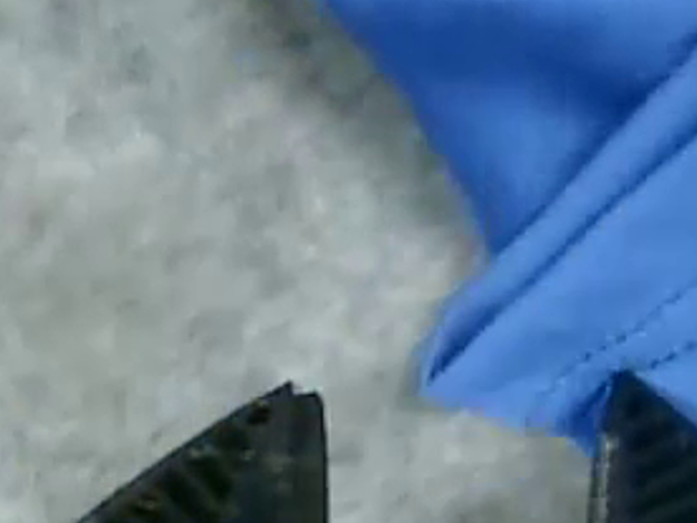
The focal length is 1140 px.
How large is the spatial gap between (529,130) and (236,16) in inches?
1.23

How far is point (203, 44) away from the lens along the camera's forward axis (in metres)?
0.116

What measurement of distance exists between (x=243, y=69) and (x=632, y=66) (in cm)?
3.8

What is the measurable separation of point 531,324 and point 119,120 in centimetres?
4.8

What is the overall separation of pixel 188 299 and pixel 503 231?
0.036 metres

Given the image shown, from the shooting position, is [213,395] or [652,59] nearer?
[652,59]

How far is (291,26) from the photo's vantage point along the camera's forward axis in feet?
0.377

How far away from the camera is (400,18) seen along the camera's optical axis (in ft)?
0.355

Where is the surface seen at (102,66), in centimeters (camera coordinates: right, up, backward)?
(-2.5, 2.0, -11.7)

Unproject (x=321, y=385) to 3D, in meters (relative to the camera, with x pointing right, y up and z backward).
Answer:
(-0.003, -0.014, -0.131)

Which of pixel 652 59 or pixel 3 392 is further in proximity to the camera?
pixel 3 392

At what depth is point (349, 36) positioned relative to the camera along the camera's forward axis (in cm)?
11.5

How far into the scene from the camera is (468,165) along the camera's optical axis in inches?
4.61

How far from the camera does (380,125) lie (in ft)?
0.389

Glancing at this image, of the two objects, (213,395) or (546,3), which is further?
(213,395)

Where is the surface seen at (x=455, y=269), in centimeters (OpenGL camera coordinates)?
(1.2, -0.1, -12.5)

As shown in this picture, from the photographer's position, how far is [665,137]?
11.4cm

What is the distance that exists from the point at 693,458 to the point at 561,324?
0.065ft

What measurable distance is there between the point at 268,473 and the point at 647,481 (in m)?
0.038

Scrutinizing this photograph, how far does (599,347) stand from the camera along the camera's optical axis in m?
0.124

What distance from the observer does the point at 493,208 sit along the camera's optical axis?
0.119 meters
